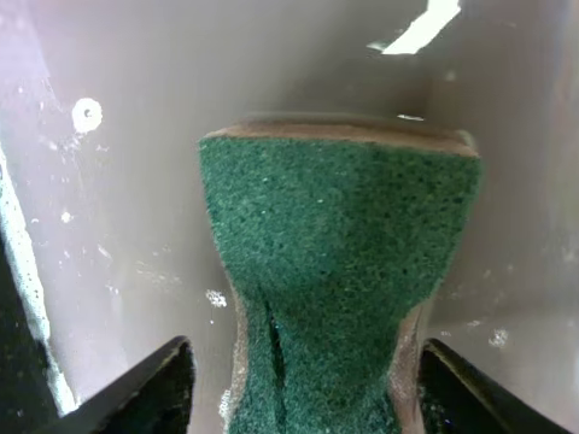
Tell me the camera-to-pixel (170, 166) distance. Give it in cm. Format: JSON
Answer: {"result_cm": 10.4}
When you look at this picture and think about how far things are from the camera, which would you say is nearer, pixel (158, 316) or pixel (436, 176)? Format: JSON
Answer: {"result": "pixel (436, 176)"}
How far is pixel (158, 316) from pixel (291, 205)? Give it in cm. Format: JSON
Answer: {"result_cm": 6.2}
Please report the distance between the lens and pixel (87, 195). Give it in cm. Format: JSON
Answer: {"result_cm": 11.0}
